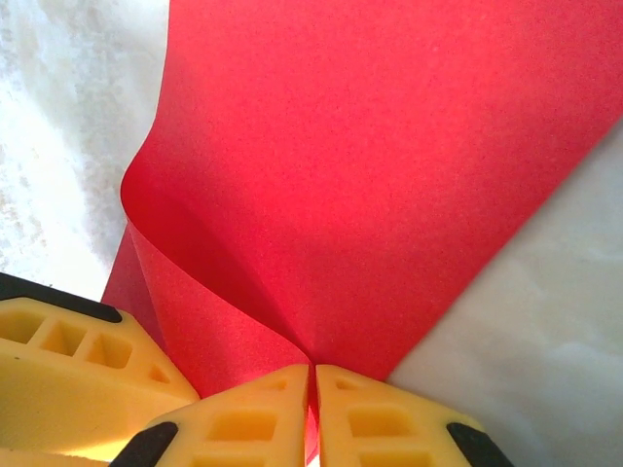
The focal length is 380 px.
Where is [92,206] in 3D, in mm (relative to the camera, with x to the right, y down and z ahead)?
(-91, -13, 158)

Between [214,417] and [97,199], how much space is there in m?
0.119

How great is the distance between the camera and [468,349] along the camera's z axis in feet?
0.212

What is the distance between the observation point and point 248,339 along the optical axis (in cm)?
9.8

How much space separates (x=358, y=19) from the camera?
62mm

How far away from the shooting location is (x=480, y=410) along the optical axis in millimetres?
66

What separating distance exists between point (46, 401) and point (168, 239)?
4.7 centimetres

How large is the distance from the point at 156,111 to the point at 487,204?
0.094m

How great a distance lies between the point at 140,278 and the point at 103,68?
7.0cm

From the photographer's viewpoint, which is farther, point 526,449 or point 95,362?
point 95,362

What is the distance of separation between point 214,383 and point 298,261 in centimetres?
5.1

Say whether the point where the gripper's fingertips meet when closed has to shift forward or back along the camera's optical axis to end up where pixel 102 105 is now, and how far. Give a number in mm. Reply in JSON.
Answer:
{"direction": "forward", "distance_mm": 36}

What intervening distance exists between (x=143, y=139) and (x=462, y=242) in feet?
0.329

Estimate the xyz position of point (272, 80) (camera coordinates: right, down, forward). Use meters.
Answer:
(-0.008, -0.031, 0.075)

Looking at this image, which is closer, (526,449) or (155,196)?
(526,449)

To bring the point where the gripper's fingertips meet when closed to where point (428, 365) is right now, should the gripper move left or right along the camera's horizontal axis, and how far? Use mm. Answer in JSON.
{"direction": "right", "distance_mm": 21}

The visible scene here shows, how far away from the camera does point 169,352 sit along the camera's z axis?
113mm

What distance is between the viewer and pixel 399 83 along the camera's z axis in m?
0.060

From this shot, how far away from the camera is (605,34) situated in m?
0.045

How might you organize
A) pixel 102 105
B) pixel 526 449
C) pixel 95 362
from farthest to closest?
pixel 102 105 > pixel 95 362 > pixel 526 449

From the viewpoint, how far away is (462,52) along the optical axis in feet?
0.177

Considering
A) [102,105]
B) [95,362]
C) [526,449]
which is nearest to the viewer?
[526,449]

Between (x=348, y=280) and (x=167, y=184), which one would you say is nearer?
(x=348, y=280)

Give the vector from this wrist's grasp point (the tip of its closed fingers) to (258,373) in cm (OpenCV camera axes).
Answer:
(-1.4, 0.0, 0.6)

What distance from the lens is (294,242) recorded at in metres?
0.082

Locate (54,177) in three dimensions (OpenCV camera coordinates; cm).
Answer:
(-12.3, -2.9, 18.0)

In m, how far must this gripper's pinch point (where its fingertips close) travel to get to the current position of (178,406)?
0.037
